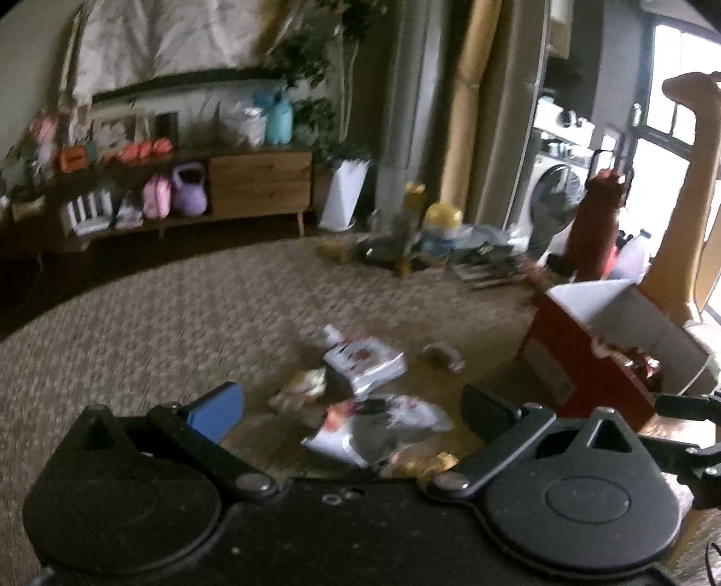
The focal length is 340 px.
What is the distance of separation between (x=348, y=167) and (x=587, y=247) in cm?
129.1

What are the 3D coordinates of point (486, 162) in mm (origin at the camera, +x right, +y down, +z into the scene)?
(655, -717, 1468)

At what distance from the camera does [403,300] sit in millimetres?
502

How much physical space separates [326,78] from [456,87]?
641 millimetres

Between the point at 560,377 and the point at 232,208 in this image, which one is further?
the point at 232,208

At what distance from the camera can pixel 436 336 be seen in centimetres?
44.3

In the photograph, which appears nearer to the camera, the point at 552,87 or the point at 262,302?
the point at 262,302

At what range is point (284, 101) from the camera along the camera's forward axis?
1379mm

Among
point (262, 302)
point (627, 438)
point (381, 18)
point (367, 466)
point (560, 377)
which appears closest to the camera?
point (627, 438)

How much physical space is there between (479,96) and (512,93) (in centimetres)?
17.9

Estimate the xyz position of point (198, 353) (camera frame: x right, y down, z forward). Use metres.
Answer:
(-0.187, 0.056, 0.373)

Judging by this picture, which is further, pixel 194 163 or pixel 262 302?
pixel 194 163

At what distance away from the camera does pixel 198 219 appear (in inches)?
57.55

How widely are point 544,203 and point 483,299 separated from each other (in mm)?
1566

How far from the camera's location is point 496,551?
41mm

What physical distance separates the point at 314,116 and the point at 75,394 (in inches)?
62.86

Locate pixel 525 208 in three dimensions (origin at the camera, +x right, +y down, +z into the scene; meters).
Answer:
(0.944, -0.545, 1.639)

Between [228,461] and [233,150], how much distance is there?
1612 millimetres

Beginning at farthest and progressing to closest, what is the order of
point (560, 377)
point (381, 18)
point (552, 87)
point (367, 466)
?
point (552, 87) → point (381, 18) → point (560, 377) → point (367, 466)

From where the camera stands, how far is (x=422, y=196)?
1.594 feet

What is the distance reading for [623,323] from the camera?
46.2cm

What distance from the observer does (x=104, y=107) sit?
1166mm

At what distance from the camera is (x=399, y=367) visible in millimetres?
358
